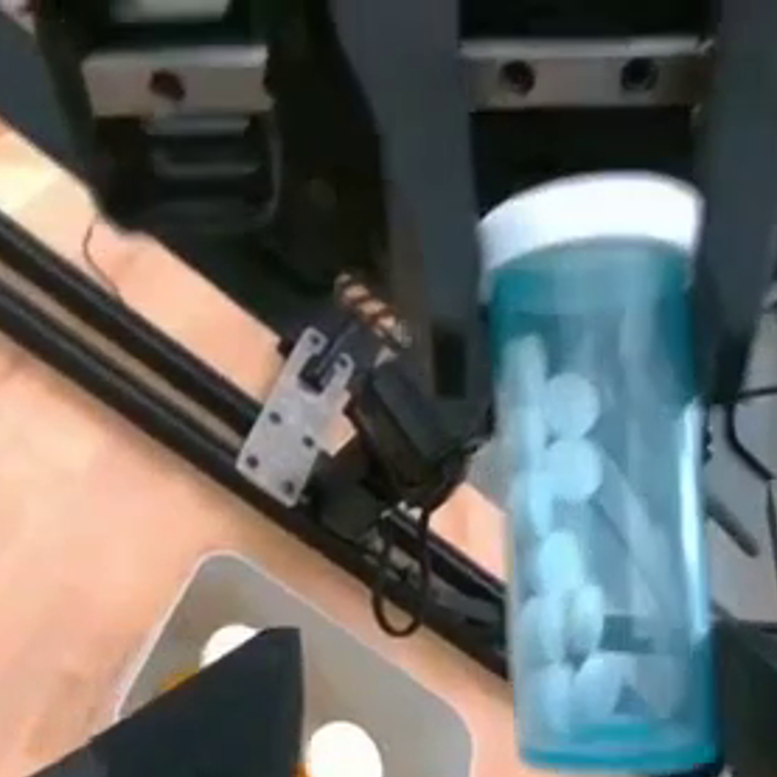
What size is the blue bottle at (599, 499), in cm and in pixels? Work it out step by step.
Actual size ~ 6.8 cm
Edges: (589, 175), (608, 775)
Apparent size = sqrt((608 - 589)**2 + (775 - 175)**2) = 600 px
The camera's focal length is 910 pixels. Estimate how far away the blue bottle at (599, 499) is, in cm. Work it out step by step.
Depth = focal length * actual size / apparent size = 910 * 6.8 / 600 = 10.3 cm
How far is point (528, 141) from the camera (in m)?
0.161
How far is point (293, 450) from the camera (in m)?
0.654
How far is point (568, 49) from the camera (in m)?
0.144
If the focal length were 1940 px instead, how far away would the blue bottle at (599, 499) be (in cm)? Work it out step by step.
Depth = focal length * actual size / apparent size = 1940 * 6.8 / 600 = 22.0 cm
